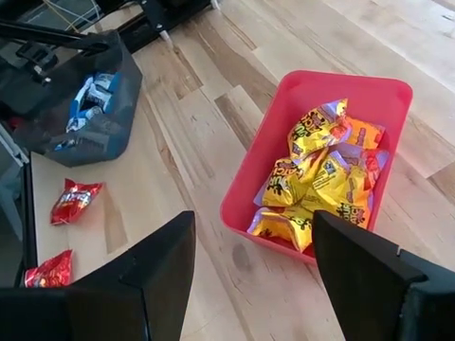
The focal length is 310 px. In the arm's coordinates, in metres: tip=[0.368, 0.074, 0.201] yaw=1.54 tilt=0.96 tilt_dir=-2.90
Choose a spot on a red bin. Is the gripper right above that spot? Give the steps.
Red bin: pixel (378, 96)
Going straight down, the gripper lands at: (325, 304)
Error right in the image: about 0.084 m
Error up in the image: about 0.181 m
Image right, in the arm's axes = (cos(yaw), sin(yaw)) = (cos(1.54), sin(1.54)) = (0.031, 1.000)
Image up, in the arm's axes = (-sin(yaw), cos(yaw)) = (-1.000, 0.031)
Move = error right * image right + error up * image up = 0.084 * (0.031, 1.000) + 0.181 * (-1.000, 0.031) = (-0.178, 0.090) m
New position = tip + move = (0.368, 0.074) + (-0.178, 0.090) = (0.190, 0.164) m
Length of the move = sqrt((-0.178)^2 + 0.090^2) = 0.199 m
Lined up (within 0.02 m)? 0.199 >= 0.02, so no
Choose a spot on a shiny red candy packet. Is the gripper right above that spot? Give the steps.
Shiny red candy packet: pixel (79, 193)
Going straight down, the gripper lands at: (325, 304)
Error right in the image: about -0.303 m
Error up in the image: about 0.151 m
Image right, in the arm's axes = (cos(yaw), sin(yaw)) = (cos(1.54), sin(1.54)) = (0.031, 1.000)
Image up, in the arm's axes = (-sin(yaw), cos(yaw)) = (-1.000, 0.031)
Move = error right * image right + error up * image up = -0.303 * (0.031, 1.000) + 0.151 * (-1.000, 0.031) = (-0.160, -0.298) m
New position = tip + move = (0.368, 0.074) + (-0.160, -0.298) = (0.208, -0.224) m
Length of the move = sqrt((-0.160)^2 + (-0.298)^2) = 0.338 m
Lined up (within 0.02 m)? 0.338 >= 0.02, so no
